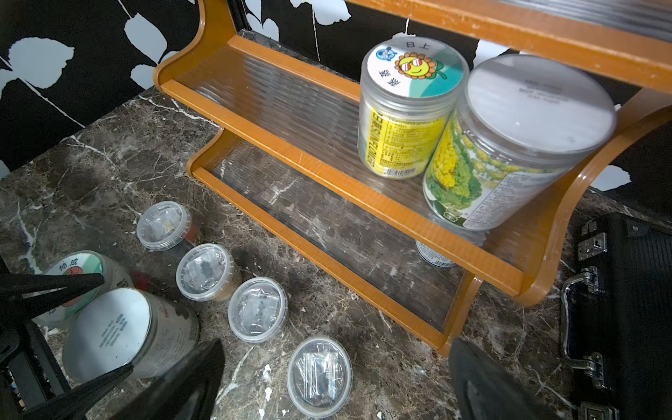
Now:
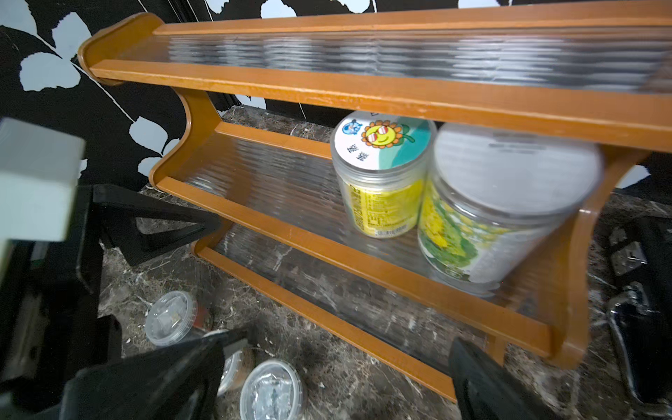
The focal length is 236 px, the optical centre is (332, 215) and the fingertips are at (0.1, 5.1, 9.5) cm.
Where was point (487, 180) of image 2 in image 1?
[512, 118]
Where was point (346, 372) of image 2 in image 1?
[327, 302]
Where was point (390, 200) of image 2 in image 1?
[410, 134]
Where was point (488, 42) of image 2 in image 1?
out of view
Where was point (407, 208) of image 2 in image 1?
[421, 149]
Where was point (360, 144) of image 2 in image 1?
[392, 70]
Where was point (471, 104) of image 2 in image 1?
[524, 26]
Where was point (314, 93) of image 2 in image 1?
out of view
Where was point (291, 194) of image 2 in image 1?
[300, 123]
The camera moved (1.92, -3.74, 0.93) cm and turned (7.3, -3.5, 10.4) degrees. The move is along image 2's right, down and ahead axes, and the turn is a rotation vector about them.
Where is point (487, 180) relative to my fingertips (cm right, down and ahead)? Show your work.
Same point in image 1: (512, 118)
Lens distortion: small
Corrected for the turn = (512, 118) rotated by (-7.3, 3.5, -10.4) degrees = (507, 116)
Disparity in y = 116 - 180 = -64 px
Pixels from centre = 116 - 215 = -99 px
Depth = (focal length * move down - pixels from centre * move ahead) / disparity = (236 * (-3.74) - (-99) * 0.93) / (-64) = (-882.64 - (-92.07)) / (-64) = -790.57 / (-64) = 12.4 cm
Right of the camera = (x - centre x) * depth / focal length = (487 - 332) * 12.4 / 236 = 8.1 cm
Down from the camera = (y - centre y) * depth / focal length = (180 - 215) * 12.4 / 236 = -1.8 cm
Offset = (right, down, depth) - fingertips = (8.1, -1.8, 12.4) - (0.1, 5.1, 9.5) = (8.0, -6.9, 2.9) cm
If I closed now, would that point be between the fingertips? no
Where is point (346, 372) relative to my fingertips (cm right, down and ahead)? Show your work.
Same point in image 1: (327, 302)
Lens distortion: small, but non-square pixels can throw off triangulation
Depth ≈ 31.3 cm
Right of the camera ≈ 1.8 cm
Down from the camera ≈ 19.4 cm
Offset = (right, down, depth) - fingertips = (1.8, 19.4, 31.3) - (0.1, 5.1, 9.5) = (1.7, 14.3, 21.8) cm
If I closed now, would that point be between the fingertips? no
